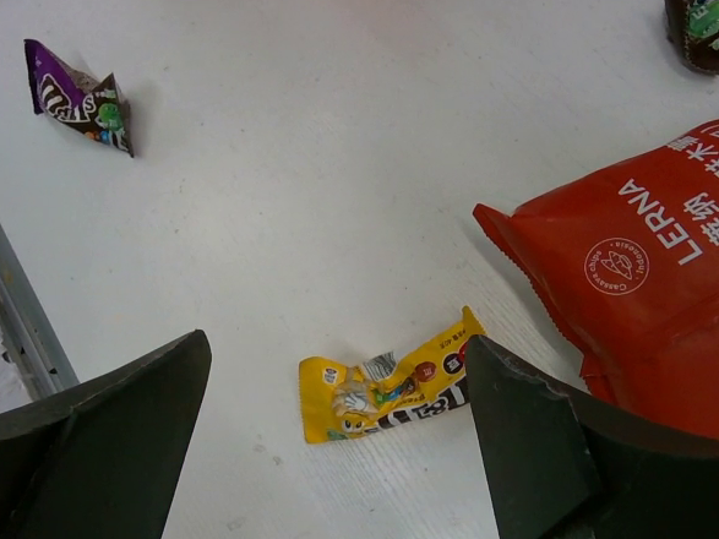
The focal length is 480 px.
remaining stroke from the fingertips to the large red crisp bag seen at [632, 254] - 0.066 m.
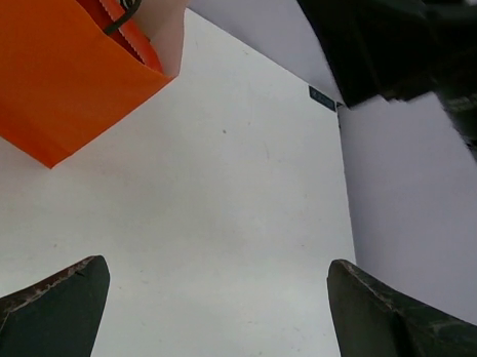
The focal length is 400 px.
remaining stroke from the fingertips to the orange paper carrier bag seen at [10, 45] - 0.222 m.
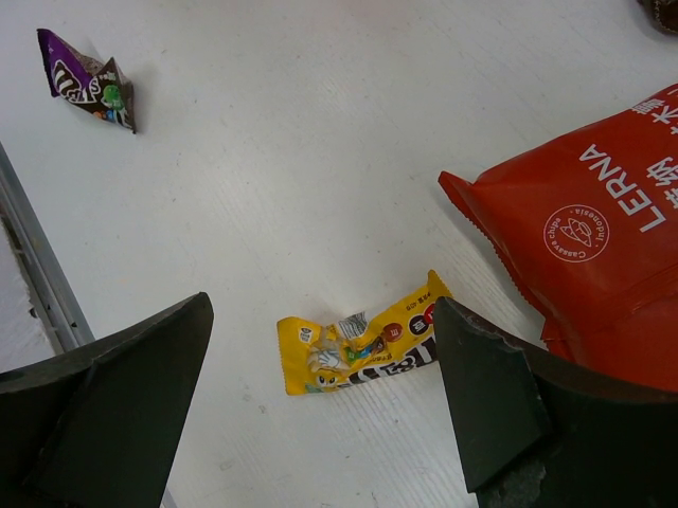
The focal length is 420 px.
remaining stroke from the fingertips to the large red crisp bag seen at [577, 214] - 0.051 m.
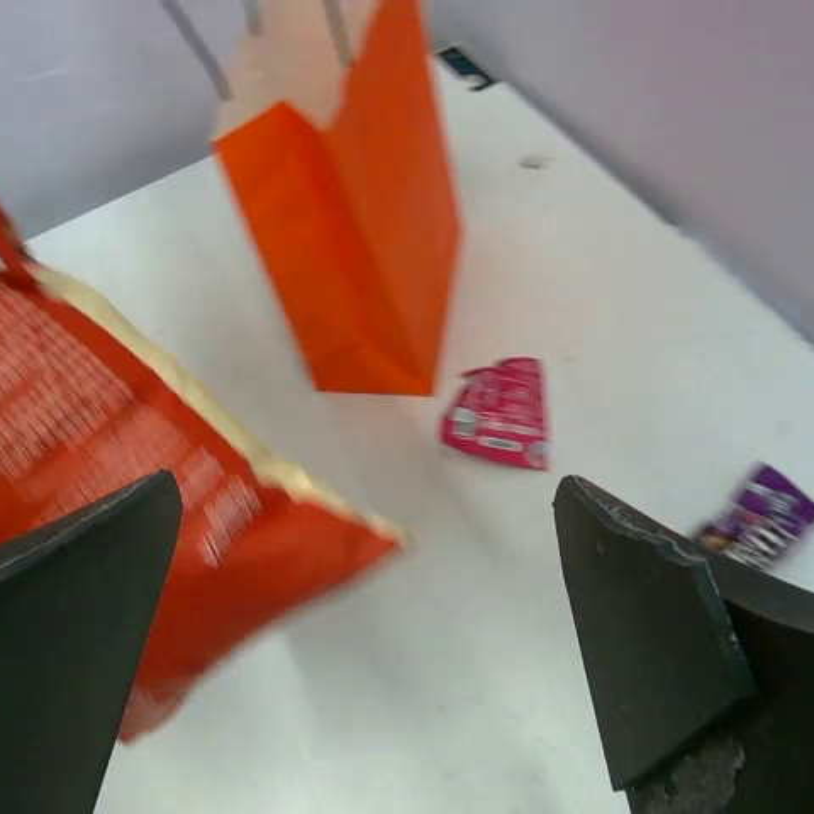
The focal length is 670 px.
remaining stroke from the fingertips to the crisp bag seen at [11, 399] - 0.060 m.
